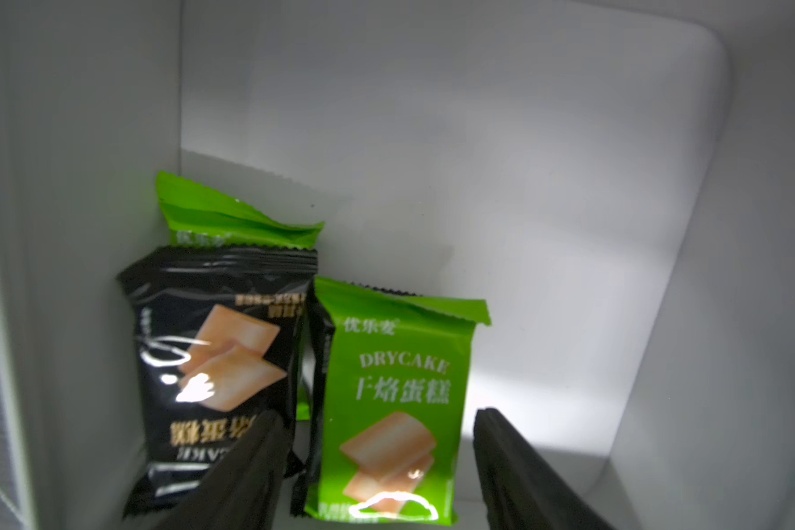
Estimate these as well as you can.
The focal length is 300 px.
The left-right offset of the bright green packet @ (210, 220) with respect to the end effector is 51 mm to the left.
To aim the arm at the black packet @ (219, 374), jog it 41 mm to the left and 25 mm up.
